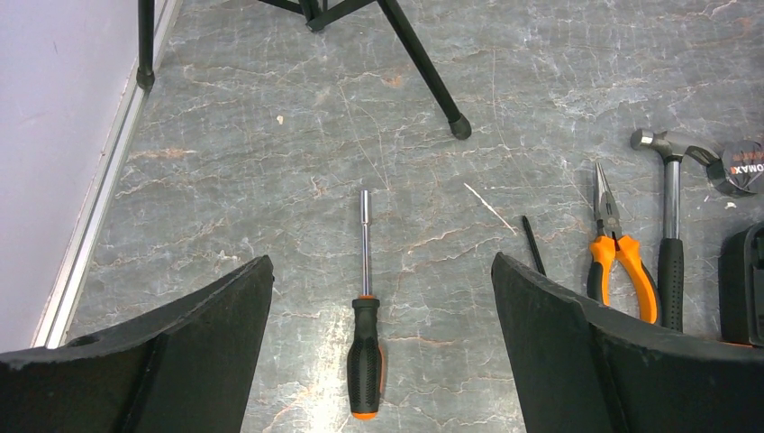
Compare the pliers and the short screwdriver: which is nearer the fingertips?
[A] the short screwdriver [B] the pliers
A
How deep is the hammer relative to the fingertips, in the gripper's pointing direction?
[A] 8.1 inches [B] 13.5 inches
A
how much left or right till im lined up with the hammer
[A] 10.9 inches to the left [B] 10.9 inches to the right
B
